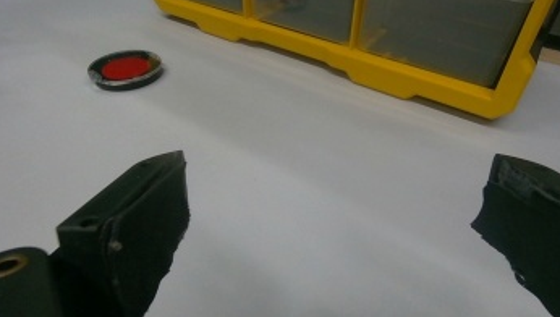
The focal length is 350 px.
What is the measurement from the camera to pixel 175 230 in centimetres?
8.8

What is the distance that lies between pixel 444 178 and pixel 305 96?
0.13 metres

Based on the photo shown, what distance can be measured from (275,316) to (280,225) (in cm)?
5.0

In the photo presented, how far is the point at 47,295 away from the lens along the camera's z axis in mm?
55

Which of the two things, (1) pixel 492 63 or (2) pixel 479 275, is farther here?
(1) pixel 492 63

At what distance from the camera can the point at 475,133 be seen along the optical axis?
25.4 cm

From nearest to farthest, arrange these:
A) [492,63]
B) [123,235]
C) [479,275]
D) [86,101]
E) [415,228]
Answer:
[123,235], [479,275], [415,228], [492,63], [86,101]

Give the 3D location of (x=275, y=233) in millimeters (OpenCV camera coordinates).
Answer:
(-2, 41, 193)

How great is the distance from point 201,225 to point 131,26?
1.015ft

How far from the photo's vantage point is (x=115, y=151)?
0.25 meters

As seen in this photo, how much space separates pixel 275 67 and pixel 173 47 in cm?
11.3

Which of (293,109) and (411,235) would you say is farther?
(293,109)

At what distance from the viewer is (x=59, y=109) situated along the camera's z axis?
0.28m

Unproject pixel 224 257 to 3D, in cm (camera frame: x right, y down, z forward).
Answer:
(-2.8, 5.1, 18.3)

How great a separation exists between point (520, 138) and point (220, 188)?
21.8cm

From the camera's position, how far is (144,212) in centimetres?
7.4

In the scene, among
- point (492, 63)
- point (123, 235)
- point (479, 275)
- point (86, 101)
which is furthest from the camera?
point (86, 101)

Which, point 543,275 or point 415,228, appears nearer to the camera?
point 543,275

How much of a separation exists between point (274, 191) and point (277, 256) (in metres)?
0.04

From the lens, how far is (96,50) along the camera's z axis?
0.36 m

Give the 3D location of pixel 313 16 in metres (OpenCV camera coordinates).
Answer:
(0.030, -0.128, 0.314)

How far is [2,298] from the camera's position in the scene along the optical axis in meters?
0.06

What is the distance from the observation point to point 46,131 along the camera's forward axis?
26.3cm
